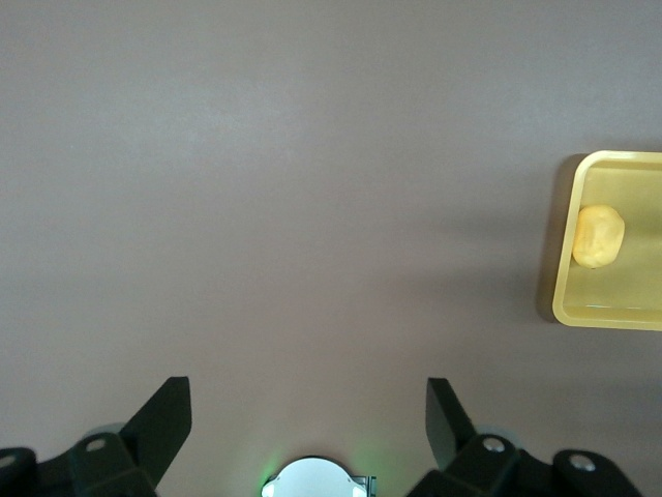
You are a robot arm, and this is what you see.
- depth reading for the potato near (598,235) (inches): 22
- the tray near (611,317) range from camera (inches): 24
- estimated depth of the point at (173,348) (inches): 26
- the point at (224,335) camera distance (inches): 26
